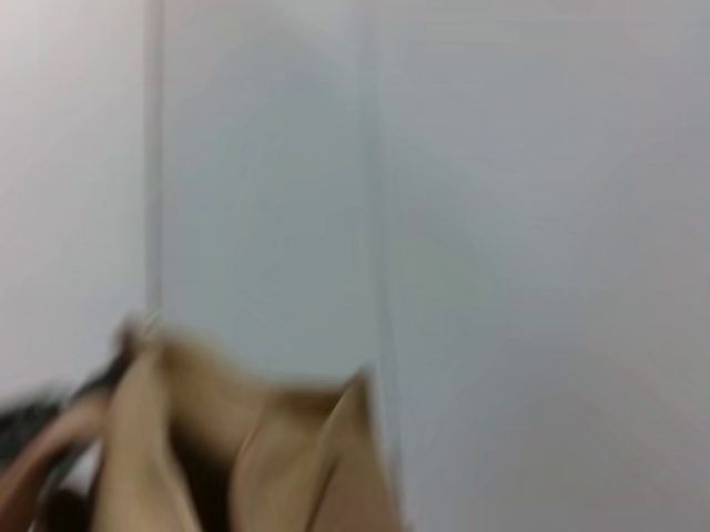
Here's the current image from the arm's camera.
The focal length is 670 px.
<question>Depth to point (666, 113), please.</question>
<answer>about 552 mm</answer>
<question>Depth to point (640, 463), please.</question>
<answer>about 523 mm</answer>
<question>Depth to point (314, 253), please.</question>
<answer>about 724 mm</answer>
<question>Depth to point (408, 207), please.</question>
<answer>about 664 mm</answer>
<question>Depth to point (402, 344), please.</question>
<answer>about 645 mm</answer>
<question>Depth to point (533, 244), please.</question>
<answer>about 586 mm</answer>
